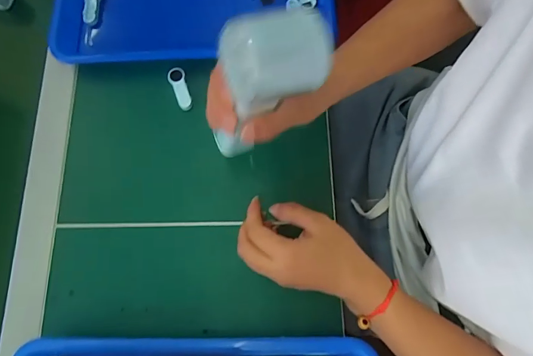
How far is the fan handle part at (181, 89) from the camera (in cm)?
41.7
